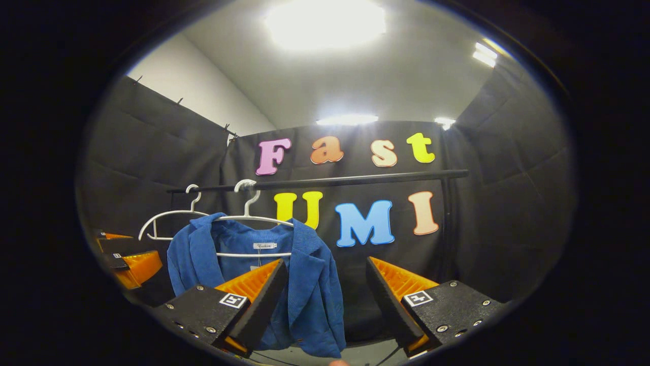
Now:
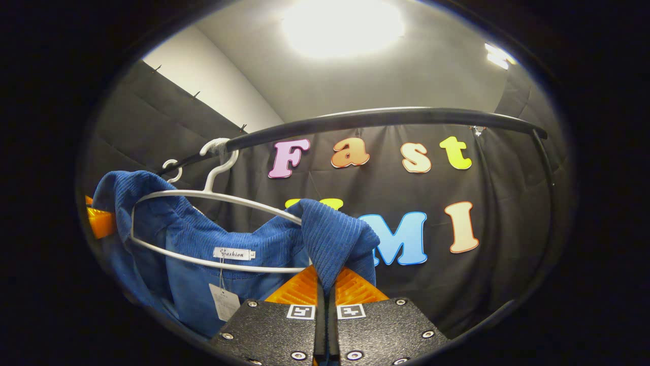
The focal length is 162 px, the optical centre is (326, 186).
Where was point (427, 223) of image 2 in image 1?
[393, 209]
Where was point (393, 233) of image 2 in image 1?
[365, 218]
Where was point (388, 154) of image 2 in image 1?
[360, 150]
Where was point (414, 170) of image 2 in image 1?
[382, 165]
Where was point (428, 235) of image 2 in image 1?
[394, 219]
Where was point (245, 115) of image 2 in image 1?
[226, 113]
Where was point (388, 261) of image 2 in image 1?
[362, 241]
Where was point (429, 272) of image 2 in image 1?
[397, 251]
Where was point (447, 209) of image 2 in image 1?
[410, 198]
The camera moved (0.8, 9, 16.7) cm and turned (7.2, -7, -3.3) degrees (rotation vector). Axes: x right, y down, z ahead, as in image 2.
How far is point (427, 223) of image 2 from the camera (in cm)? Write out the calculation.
Match in image 1: (393, 209)
Lens distortion: too large to triangulate
Depth ≈ 65.3 cm
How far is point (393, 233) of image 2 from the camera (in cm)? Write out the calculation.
Match in image 1: (365, 218)
Lens distortion: too large to triangulate
Depth ≈ 69.1 cm
